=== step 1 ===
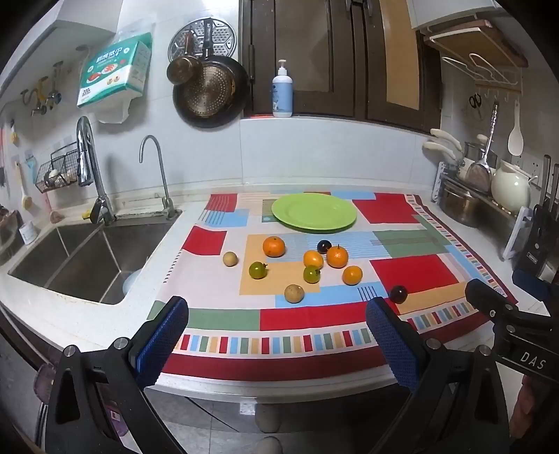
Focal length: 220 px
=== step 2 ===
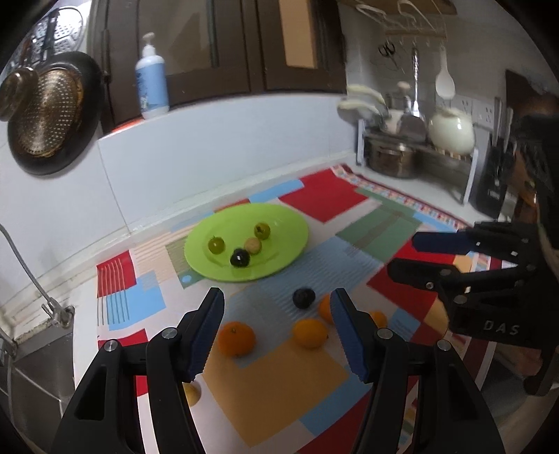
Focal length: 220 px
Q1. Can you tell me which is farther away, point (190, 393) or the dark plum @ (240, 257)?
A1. the dark plum @ (240, 257)

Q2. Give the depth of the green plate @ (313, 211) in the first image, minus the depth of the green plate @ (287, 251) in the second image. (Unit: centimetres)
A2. 22.9 centimeters

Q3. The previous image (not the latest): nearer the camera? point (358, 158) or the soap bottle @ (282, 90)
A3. the soap bottle @ (282, 90)

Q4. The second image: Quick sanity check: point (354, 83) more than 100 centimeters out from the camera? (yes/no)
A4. no

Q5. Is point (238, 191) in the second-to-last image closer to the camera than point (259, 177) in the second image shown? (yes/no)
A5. no

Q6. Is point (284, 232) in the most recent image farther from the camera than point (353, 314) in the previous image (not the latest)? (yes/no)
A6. yes

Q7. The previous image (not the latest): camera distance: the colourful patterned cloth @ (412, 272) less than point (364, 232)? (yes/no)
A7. yes

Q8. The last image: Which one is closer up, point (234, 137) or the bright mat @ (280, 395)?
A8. the bright mat @ (280, 395)

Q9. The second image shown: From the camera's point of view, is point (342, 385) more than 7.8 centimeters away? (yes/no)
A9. yes

